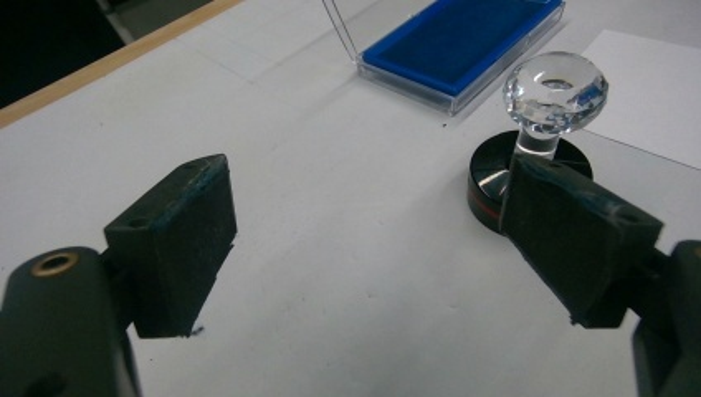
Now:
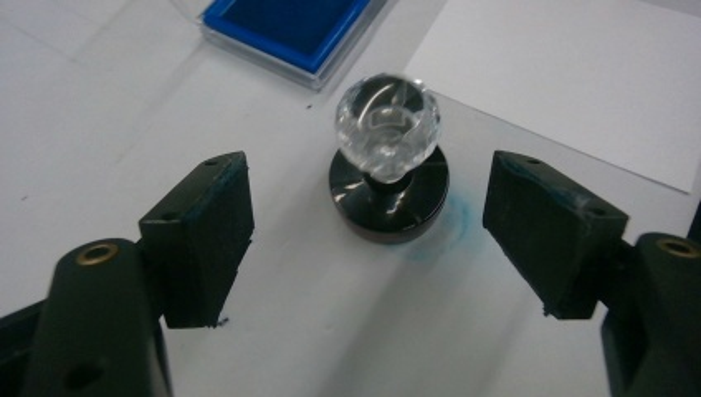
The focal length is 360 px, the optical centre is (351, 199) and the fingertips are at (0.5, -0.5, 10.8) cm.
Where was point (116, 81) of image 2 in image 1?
[280, 97]
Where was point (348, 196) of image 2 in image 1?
[491, 181]
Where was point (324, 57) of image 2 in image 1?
[466, 84]
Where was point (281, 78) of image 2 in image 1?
[421, 104]
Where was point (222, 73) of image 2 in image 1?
[368, 98]
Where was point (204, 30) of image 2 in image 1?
[361, 65]
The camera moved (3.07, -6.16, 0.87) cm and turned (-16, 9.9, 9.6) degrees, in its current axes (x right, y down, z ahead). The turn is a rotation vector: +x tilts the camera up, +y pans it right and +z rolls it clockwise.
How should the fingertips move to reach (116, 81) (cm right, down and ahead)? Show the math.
Match in image 1: (280, 97)
Lens distortion: small
Without the rotation = (280, 97) rotated by (16, -9.9, -9.6) degrees = (169, -12)
Parallax in y = -12 - 81 = -93 px
Pixels from centre = -12 - 199 = -211 px
Depth = (focal length × move down - pixels from centre × move ahead) / parallax = (360 × (-6.16) - (-211) × 0.87) / (-93) = (-2217.6 - (-183.57)) / (-93) = -2034.03 / (-93) = 21.9 cm
Right of the camera = (x - centre x) × depth / focal length = (116 - 351) × 21.9 / 360 = -14.3 cm
Down from the camera = (y - centre y) × depth / focal length = (81 - 199) × 21.9 / 360 = -7.2 cm
From the fingertips = (right, down, depth) - fingertips = (-14.3, -7.2, 21.9) - (0.5, -0.5, 10.8) = (-14.8, -6.7, 11.1) cm
Is that point where the fingertips would close? no
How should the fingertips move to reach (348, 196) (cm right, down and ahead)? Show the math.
Match in image 1: (491, 181)
Lens distortion: small
Without the rotation = (491, 181) rotated by (16, -9.9, -9.6) degrees = (416, 61)
Parallax in y = 61 - 196 = -135 px
Pixels from centre = 61 - 199 = -138 px
Depth = (focal length × move down - pixels from centre × move ahead) / parallax = (360 × (-6.16) - (-138) × 0.87) / (-135) = (-2217.6 - (-120.06)) / (-135) = -2097.54 / (-135) = 15.5 cm
Right of the camera = (x - centre x) × depth / focal length = (348 - 351) × 15.5 / 360 = -0.1 cm
Down from the camera = (y - centre y) × depth / focal length = (196 - 199) × 15.5 / 360 = -0.1 cm
From the fingertips = (right, down, depth) - fingertips = (-0.1, -0.1, 15.5) - (0.5, -0.5, 10.8) = (-0.6, 0.4, 4.7) cm
Is that point where the fingertips would close? no
